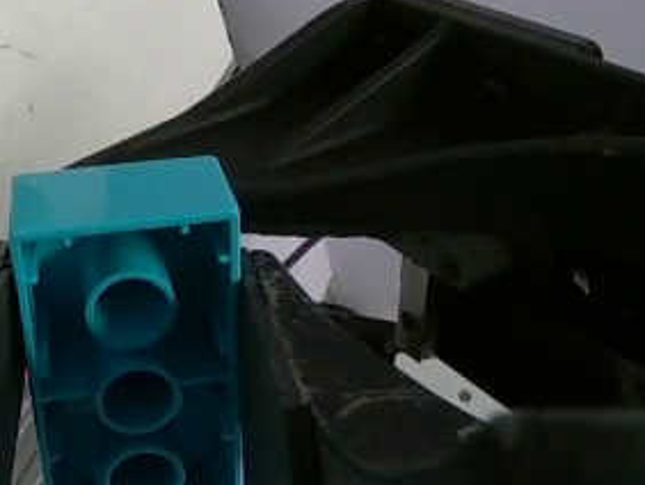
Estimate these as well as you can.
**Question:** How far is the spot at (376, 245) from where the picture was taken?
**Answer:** about 85 centimeters

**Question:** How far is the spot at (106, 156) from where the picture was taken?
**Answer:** about 16 centimeters

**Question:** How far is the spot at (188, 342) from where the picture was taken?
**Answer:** about 13 centimeters

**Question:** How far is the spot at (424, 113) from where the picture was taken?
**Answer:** about 17 centimeters

